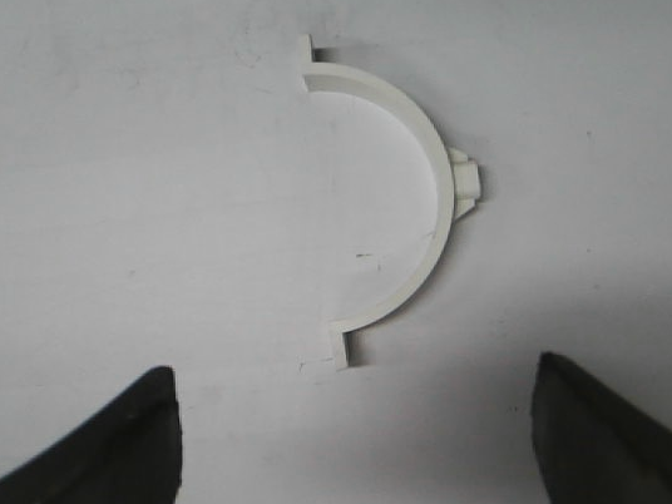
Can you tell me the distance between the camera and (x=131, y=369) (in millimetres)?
289

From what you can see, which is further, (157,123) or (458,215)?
(157,123)

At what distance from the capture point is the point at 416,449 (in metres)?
0.274

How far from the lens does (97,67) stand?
12.04 inches

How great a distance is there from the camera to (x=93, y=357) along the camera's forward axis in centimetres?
29.1

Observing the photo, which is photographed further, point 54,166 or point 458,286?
point 54,166

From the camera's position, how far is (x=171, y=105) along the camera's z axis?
0.987 feet

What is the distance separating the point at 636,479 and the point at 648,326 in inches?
8.53

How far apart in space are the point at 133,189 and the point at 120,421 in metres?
0.222

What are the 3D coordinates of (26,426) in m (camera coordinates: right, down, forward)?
(-0.141, 0.080, 0.290)

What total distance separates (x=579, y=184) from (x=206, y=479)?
21.4 cm

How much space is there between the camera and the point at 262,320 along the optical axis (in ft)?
0.937

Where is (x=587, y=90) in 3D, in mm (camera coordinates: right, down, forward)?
(117, -75, 284)

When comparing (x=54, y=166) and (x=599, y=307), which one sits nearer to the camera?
(x=599, y=307)

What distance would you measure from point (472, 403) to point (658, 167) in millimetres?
136

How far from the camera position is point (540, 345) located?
27.4 cm

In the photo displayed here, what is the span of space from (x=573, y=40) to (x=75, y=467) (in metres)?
0.282

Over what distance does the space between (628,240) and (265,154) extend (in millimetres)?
171

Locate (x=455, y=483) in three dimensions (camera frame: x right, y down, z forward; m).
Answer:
(0.052, 0.101, 0.271)

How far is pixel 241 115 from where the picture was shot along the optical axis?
29.7cm

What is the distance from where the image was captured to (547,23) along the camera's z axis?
0.289 metres
